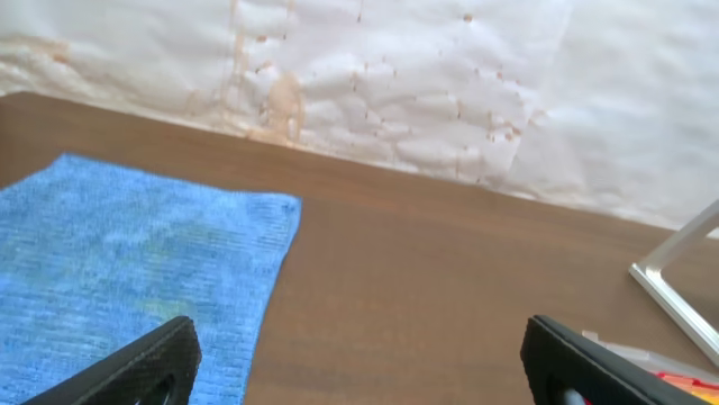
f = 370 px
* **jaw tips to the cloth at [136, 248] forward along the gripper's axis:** 198mm.
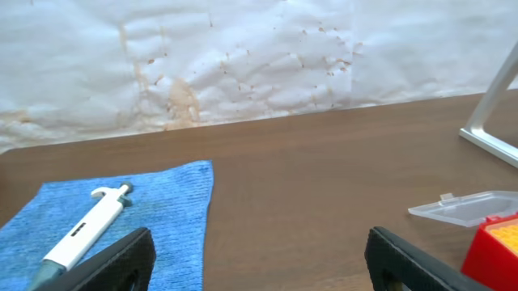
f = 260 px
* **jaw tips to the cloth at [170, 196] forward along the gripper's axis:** 240mm.
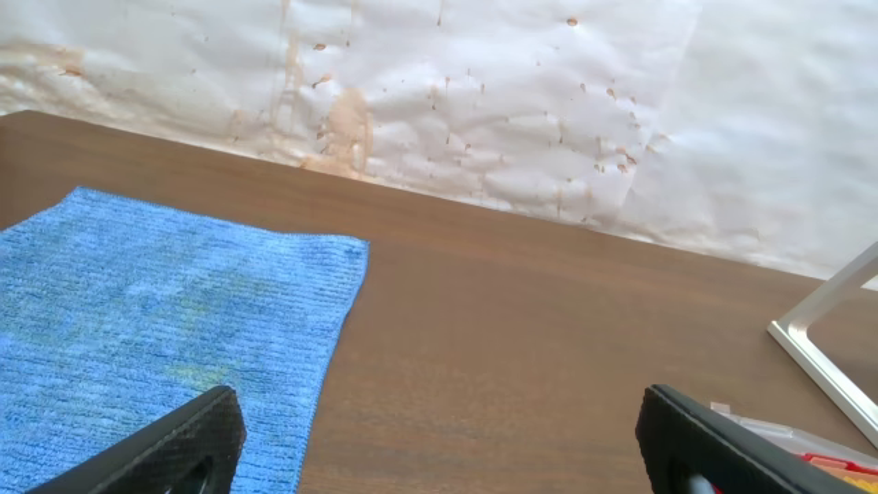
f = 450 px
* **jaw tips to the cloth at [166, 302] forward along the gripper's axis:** 197mm.
